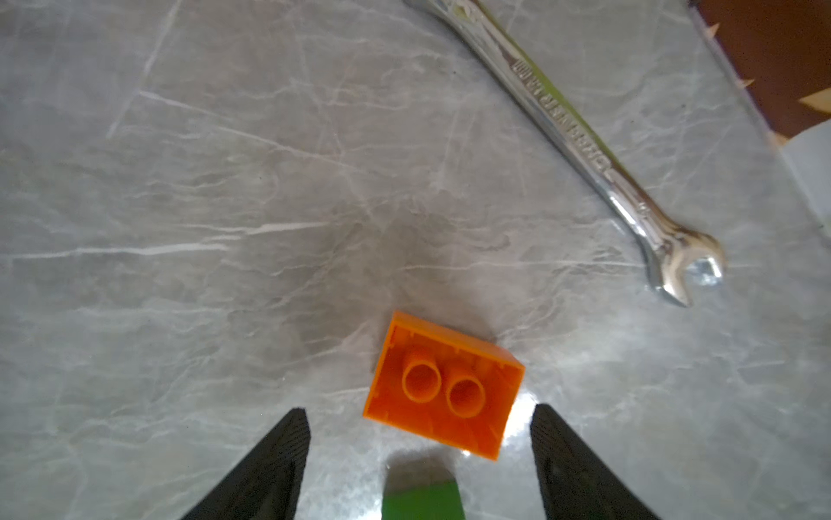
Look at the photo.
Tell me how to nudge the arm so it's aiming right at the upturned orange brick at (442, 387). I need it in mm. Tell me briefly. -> Approximately 10mm to the right and 1mm up.
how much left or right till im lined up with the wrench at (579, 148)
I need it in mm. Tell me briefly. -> 67mm to the right.
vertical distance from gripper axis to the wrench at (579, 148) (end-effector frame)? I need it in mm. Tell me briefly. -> 72mm up.
